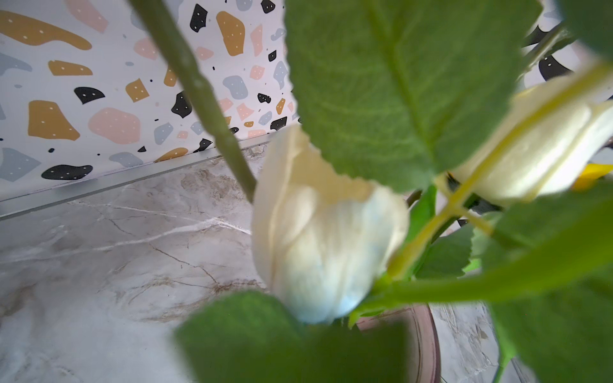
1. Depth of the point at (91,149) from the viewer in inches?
11.4 inches.
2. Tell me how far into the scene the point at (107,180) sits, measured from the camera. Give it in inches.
12.6 inches.
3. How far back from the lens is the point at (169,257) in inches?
11.2 inches.
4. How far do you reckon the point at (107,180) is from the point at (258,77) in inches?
11.8 inches.
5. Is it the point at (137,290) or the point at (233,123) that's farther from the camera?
The point at (233,123).
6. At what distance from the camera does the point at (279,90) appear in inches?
18.9 inches.
